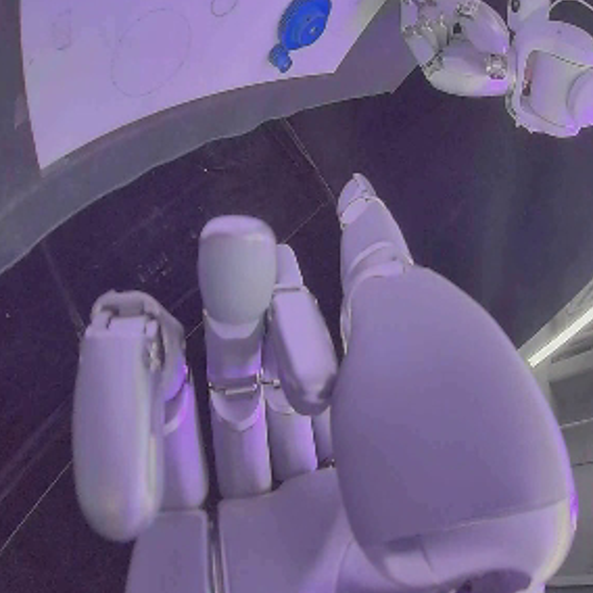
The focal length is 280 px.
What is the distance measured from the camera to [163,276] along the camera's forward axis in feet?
2.312

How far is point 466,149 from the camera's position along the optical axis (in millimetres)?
834

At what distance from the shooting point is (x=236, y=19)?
19.6cm

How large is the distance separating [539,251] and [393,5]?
1.037 metres

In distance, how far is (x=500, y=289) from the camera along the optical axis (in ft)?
3.174

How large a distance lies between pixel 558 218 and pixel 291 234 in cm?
105.6

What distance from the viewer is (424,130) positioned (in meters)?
0.858

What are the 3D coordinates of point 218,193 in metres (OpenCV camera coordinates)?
(-0.225, -0.228, 0.771)

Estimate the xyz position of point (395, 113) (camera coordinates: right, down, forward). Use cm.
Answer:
(32.4, -51.7, 86.2)

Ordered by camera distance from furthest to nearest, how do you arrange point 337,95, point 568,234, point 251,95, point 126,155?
point 568,234 > point 337,95 > point 251,95 > point 126,155

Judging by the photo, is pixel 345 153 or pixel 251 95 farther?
pixel 345 153

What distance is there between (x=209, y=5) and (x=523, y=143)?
1.093 meters

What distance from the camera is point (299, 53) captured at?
0.977ft

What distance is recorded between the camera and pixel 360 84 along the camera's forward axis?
1.694 feet

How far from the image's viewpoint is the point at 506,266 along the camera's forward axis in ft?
3.047

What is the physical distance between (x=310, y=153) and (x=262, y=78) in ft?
2.451

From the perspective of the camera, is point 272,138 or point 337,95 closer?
point 337,95

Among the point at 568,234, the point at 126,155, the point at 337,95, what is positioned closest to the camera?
the point at 126,155

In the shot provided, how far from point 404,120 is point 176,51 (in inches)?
35.13

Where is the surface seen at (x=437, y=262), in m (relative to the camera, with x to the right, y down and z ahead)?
(0.554, -0.112, 1.018)

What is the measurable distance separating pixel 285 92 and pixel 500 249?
3.274 ft

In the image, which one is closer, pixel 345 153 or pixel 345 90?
pixel 345 90

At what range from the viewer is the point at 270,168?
85.1 centimetres
